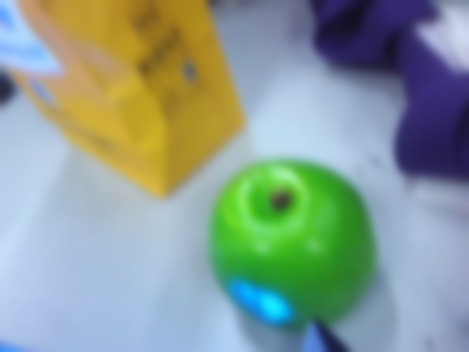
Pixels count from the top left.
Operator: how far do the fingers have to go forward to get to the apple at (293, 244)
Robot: Roughly 64mm.
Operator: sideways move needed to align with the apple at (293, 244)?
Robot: Roughly 50mm to the right for the apple at (293, 244).
